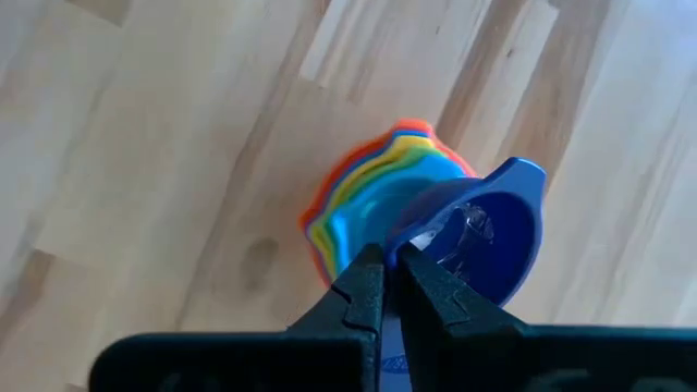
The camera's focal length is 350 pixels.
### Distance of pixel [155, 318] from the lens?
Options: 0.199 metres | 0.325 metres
0.199 metres

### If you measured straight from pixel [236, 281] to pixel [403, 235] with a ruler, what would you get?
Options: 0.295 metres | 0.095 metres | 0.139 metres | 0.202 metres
0.139 metres

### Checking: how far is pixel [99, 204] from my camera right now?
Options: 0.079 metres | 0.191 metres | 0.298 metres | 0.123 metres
0.191 metres

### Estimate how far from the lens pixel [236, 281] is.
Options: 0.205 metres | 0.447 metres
0.205 metres

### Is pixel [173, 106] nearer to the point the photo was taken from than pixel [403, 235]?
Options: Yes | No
No

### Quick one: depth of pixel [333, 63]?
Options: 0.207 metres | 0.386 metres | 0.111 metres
0.207 metres

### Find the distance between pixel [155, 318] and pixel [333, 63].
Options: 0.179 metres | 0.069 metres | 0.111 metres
0.179 metres

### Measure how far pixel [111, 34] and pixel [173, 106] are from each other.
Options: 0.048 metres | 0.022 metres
0.048 metres

